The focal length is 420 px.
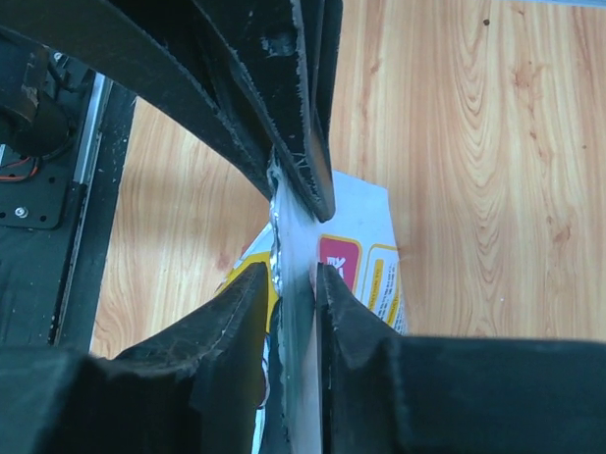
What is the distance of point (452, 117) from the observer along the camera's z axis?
464mm

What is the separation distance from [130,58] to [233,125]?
0.106 ft

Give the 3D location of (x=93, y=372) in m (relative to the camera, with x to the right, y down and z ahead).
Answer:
(-0.020, 0.014, 0.040)

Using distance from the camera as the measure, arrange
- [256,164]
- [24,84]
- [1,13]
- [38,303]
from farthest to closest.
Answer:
[38,303], [24,84], [256,164], [1,13]

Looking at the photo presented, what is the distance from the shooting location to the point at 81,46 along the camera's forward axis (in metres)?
0.085

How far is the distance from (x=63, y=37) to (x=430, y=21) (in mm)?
499

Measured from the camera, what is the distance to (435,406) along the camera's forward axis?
3.1cm

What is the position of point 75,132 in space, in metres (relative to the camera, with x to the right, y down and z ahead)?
(-0.235, -0.097, 0.433)

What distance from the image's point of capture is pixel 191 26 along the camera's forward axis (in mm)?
97

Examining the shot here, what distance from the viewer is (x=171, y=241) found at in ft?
1.384

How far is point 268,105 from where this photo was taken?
0.349 feet

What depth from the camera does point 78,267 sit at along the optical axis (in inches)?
16.58

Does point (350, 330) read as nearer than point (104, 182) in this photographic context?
Yes

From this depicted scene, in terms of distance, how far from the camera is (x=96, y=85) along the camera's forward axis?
1.507ft

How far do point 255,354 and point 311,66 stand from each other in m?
0.079

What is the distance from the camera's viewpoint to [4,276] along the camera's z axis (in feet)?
1.329

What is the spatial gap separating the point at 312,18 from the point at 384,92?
0.391m

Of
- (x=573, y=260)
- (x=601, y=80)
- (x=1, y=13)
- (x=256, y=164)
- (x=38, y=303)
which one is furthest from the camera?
(x=601, y=80)

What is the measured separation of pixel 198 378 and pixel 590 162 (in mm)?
525

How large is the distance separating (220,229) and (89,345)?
166mm

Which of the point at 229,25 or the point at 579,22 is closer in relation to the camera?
the point at 229,25

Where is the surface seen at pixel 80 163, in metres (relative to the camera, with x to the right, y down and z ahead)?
(-0.231, -0.066, 0.435)

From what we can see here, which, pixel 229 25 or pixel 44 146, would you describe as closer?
pixel 229 25
